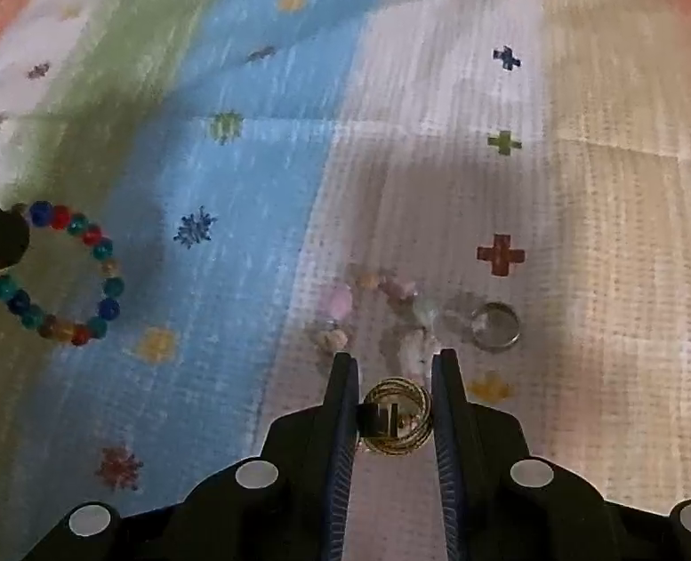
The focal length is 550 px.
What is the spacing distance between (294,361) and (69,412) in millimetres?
109

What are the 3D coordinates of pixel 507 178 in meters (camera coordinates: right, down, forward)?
(0.073, -0.046, 0.236)

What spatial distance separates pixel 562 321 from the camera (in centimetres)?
20.4

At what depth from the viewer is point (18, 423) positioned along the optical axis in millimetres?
221

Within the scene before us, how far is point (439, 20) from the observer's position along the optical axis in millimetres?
285

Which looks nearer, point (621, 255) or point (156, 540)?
point (156, 540)

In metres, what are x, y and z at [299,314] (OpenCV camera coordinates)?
(-0.019, 0.014, 0.226)

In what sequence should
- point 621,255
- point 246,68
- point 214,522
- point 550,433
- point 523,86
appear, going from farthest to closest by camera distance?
point 246,68 → point 523,86 → point 621,255 → point 550,433 → point 214,522

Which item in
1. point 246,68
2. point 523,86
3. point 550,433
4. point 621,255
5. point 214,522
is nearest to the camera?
point 214,522

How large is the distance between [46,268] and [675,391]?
300mm

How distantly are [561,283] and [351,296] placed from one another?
0.283 feet

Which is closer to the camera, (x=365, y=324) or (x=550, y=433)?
(x=550, y=433)

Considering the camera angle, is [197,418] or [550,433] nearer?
[550,433]

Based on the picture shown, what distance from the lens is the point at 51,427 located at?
8.63 inches

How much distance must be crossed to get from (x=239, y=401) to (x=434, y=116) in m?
0.160

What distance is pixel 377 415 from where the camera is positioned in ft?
0.391

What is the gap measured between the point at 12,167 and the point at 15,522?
0.212 metres

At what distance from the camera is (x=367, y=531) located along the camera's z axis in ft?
0.601

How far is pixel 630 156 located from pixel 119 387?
25.7 cm

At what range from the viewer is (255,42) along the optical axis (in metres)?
0.308

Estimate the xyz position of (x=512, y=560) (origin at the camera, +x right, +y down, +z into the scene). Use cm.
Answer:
(2.3, 4.0, 6.8)

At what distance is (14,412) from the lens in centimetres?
22.4

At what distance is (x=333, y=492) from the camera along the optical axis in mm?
82
